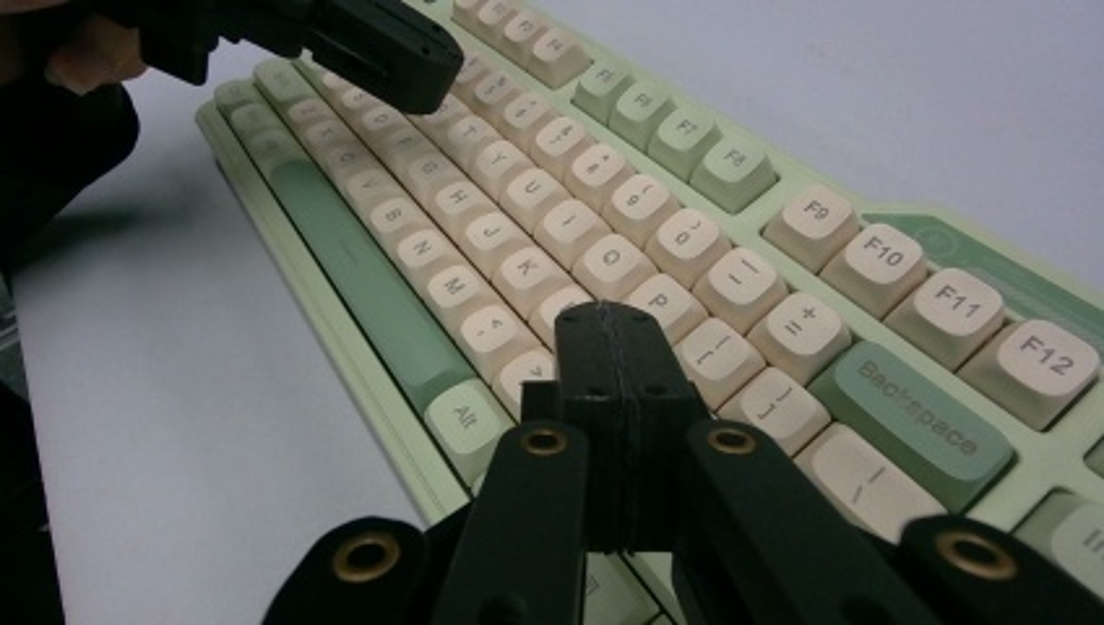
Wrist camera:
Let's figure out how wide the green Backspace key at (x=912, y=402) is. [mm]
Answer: 17 mm.
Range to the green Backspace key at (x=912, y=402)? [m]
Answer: 0.115 m.
